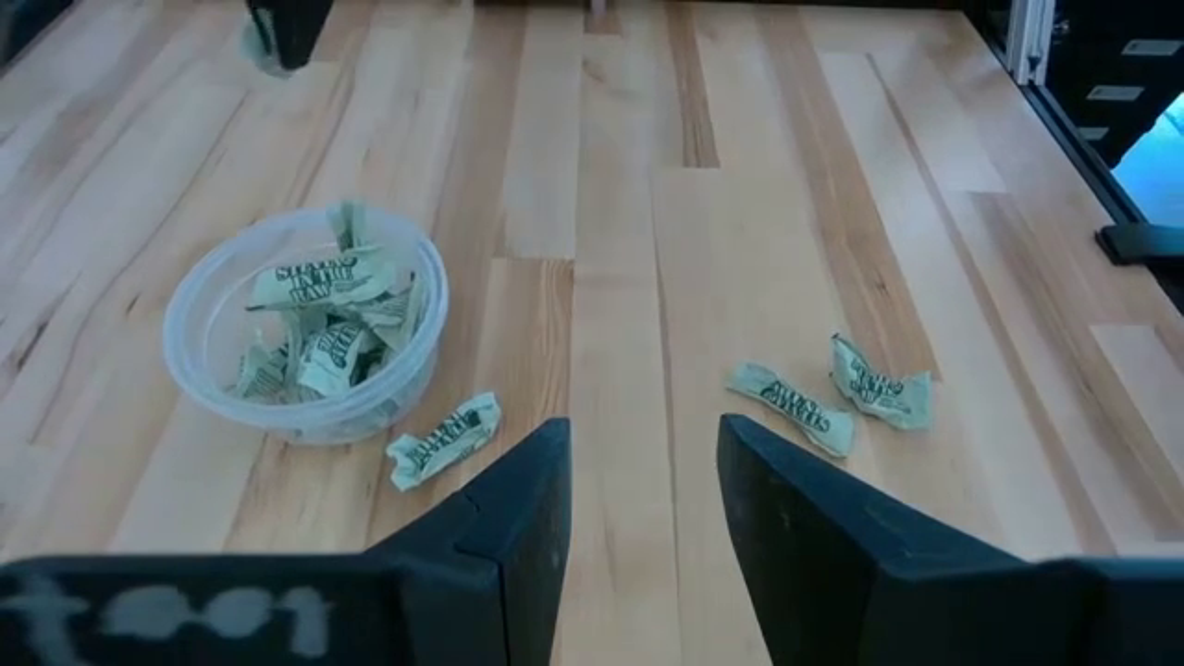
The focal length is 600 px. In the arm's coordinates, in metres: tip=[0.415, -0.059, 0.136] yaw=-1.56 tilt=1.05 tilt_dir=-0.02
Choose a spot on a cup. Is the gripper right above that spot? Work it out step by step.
Cup: pixel (306, 322)
Where the gripper would land: (608, 640)
Gap right in the image ≈ -0.126 m
Gap up in the image ≈ 0.107 m
Image right, in the arm's axes = (cos(yaw), sin(yaw)) = (cos(-1.56), sin(-1.56)) = (0.011, -1.000)
Image up, in the arm's axes = (-sin(yaw), cos(yaw)) = (1.000, 0.011)
Move = gap right × image right + gap up × image up = -0.126 × (0.011, -1.000) + 0.107 × (1.000, 0.011) = (0.106, 0.127) m
New position = tip + move = (0.415, -0.059) + (0.106, 0.127) = (0.521, 0.068) m
Distance to move = √(0.106² + 0.127²) = 0.165 m
Lined up (within 0.02 m)? 0.165 ≥ 0.02, so no
